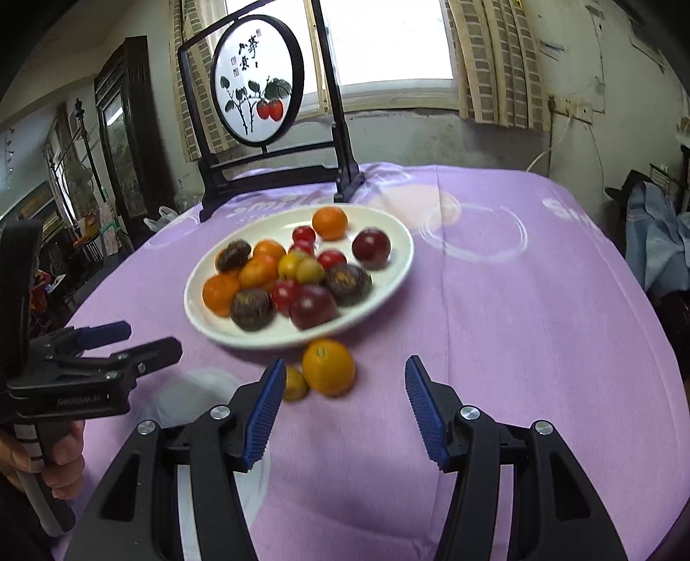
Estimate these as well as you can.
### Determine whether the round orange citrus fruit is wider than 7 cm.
no

